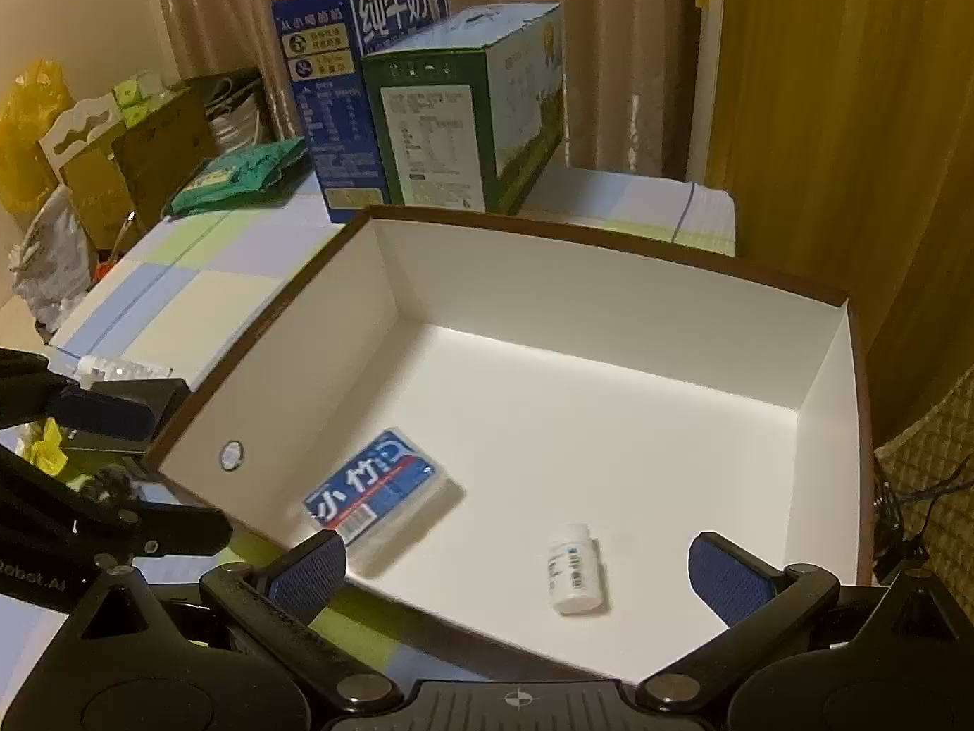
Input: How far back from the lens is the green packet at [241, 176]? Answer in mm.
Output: I'd say 604 mm.
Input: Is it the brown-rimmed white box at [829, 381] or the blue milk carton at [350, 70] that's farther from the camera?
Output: The blue milk carton is the farther one.
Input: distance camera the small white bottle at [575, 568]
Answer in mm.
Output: Estimated at 281 mm.
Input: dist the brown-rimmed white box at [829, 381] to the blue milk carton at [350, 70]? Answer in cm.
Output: 48.6 cm
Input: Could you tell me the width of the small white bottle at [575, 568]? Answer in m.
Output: Close to 0.031 m.
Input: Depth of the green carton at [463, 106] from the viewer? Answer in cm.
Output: Estimated at 41.7 cm.
